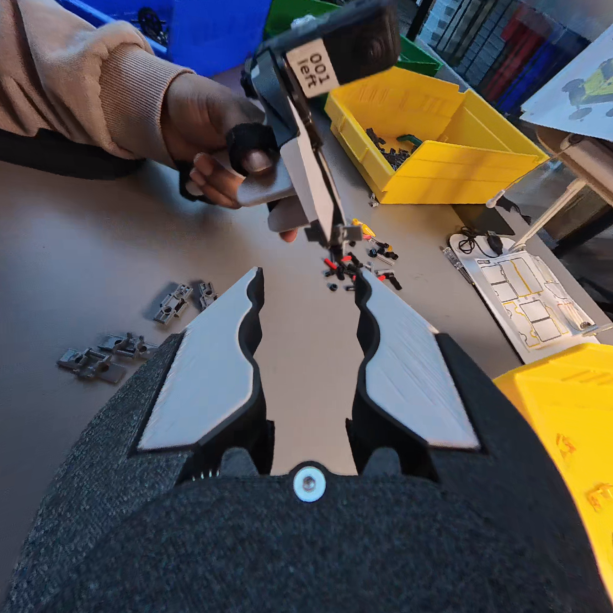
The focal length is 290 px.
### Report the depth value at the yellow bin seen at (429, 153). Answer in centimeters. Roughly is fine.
about 34 cm

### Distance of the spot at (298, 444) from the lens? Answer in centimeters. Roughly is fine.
about 21 cm

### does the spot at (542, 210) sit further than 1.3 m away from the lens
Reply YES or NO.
YES

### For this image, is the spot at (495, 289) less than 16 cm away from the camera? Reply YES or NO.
NO

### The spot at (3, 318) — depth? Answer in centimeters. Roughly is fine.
about 19 cm

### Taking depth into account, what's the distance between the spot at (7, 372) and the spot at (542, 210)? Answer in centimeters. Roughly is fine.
about 324 cm

